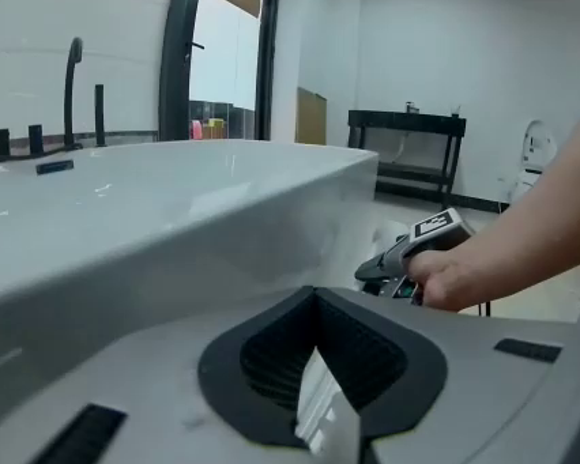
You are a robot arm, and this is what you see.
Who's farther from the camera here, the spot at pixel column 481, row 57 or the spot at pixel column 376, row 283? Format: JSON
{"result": "spot at pixel column 481, row 57"}
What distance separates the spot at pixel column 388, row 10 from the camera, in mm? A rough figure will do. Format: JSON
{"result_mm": 1216}
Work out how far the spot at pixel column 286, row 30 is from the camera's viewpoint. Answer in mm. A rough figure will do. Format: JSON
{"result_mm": 1253}
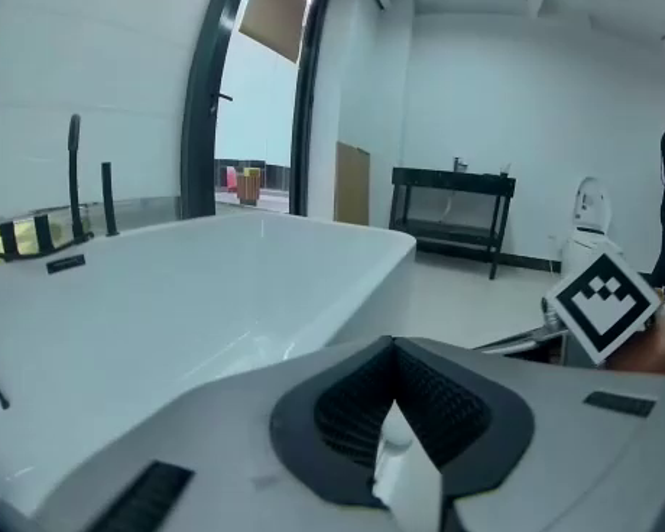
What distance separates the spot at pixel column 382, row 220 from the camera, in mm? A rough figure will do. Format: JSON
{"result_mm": 2169}
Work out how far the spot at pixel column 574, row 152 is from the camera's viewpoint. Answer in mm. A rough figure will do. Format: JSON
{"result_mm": 1027}
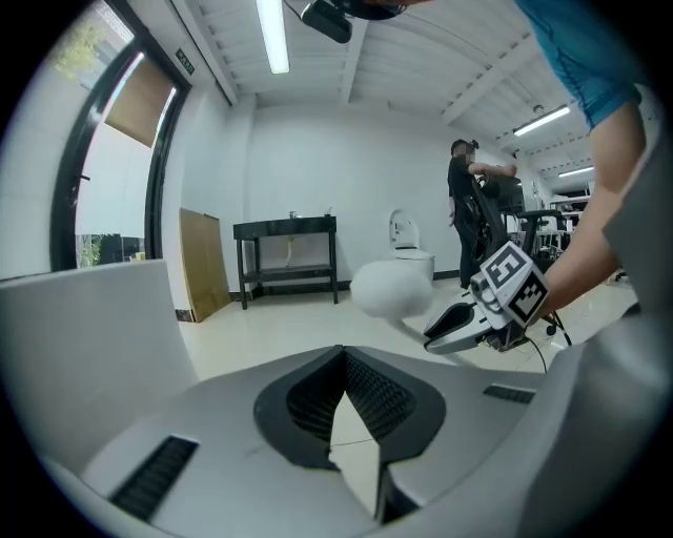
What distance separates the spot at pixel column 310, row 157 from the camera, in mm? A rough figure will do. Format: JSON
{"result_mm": 1791}
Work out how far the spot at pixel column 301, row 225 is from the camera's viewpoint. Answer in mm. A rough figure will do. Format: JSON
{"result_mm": 1415}
